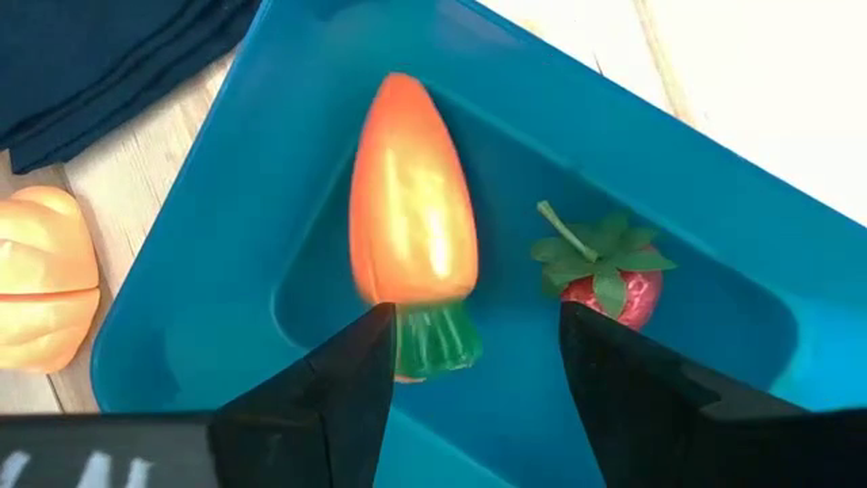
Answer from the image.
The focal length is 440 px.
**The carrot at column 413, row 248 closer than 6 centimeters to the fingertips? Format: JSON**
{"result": true}

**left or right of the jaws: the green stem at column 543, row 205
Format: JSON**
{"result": "right"}

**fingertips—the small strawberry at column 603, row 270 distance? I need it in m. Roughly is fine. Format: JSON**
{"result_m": 0.04}

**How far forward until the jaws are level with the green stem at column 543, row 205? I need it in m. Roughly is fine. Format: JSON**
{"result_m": 0.04}

